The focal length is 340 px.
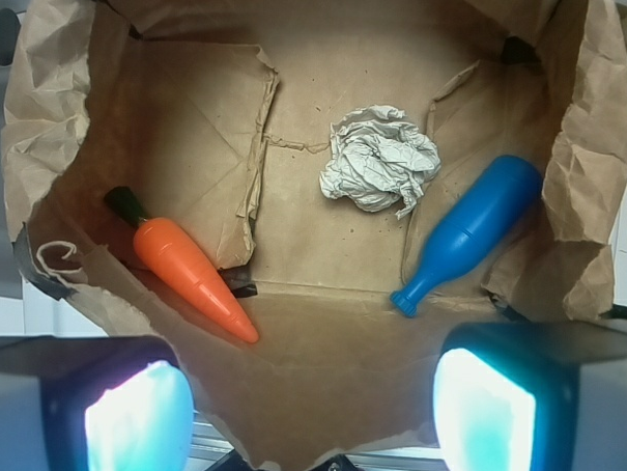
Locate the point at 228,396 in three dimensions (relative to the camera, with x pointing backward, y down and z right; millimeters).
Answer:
(-121, 59, -31)

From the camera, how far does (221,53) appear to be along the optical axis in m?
0.21

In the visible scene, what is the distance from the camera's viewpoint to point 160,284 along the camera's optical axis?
0.20 m

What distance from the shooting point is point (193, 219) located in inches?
8.80

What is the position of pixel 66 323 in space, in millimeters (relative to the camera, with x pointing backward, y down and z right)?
(-231, 64, -179)

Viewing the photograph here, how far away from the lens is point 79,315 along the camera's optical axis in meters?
0.23

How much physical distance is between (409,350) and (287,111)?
6.36 inches

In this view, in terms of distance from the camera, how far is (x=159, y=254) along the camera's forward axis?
19.0cm

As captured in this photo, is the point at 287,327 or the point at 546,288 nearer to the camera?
the point at 546,288

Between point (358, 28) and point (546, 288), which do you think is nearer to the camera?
point (546, 288)

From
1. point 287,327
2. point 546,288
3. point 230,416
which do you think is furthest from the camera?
point 287,327

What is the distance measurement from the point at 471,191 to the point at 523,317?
3.01 inches

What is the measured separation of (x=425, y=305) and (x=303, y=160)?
121 millimetres

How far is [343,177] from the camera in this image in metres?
0.19

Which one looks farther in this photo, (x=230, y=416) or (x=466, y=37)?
(x=466, y=37)

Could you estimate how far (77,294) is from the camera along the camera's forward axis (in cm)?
10.5

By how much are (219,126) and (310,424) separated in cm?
18.3

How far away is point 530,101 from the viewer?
0.670ft

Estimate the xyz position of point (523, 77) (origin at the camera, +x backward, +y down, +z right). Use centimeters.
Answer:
(-20.5, -9.7, 13.0)

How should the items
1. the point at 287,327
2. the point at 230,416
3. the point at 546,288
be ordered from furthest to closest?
the point at 287,327 → the point at 546,288 → the point at 230,416

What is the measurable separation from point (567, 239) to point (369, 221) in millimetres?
115

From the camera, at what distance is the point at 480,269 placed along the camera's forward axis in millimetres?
214

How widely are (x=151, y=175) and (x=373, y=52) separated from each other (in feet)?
0.55
